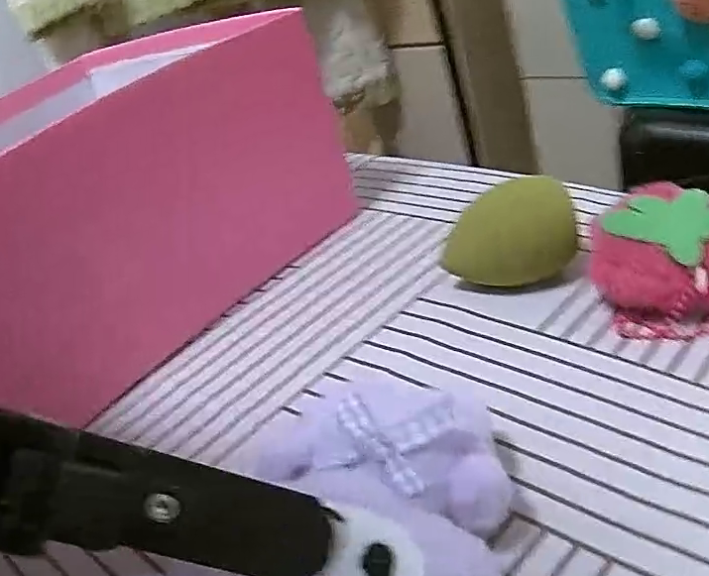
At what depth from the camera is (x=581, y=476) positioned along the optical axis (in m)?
0.189

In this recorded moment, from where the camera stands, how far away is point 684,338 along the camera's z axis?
0.757 ft

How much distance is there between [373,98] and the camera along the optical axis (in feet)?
4.284

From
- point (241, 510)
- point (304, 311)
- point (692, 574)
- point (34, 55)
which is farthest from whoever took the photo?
point (34, 55)

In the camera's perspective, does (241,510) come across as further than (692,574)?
No

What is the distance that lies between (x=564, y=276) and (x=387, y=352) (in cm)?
7.7

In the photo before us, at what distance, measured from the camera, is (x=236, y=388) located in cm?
26.4

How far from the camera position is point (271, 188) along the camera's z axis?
1.055ft

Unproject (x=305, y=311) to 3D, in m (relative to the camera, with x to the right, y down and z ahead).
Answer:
(-0.020, 0.010, 0.300)

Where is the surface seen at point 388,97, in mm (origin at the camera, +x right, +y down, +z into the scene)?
(64, -353, 1328)

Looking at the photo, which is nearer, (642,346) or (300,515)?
(300,515)

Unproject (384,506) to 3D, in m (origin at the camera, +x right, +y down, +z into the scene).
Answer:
(0.007, 0.046, 0.153)

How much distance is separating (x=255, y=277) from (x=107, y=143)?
0.309 feet

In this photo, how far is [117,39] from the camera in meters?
1.019

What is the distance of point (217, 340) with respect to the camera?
297mm

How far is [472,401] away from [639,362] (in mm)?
75

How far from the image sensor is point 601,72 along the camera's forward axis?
2.622 ft

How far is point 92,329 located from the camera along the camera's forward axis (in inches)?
10.31

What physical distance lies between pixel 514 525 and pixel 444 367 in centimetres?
7.5

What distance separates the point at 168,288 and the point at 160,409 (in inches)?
1.99

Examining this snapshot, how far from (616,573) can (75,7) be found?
951 mm

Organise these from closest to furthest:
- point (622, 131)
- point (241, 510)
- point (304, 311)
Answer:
point (241, 510) → point (304, 311) → point (622, 131)

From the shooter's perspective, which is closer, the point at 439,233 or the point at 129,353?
the point at 129,353
